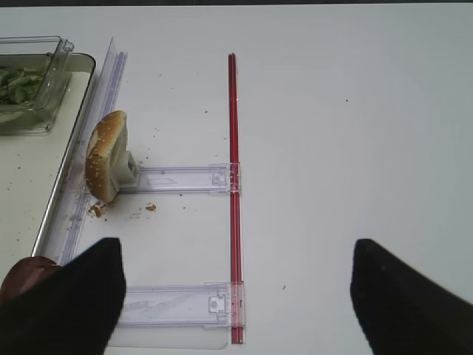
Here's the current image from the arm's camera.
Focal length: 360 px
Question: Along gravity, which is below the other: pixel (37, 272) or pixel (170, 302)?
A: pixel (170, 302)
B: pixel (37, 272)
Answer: A

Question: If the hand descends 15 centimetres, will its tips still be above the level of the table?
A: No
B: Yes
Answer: B

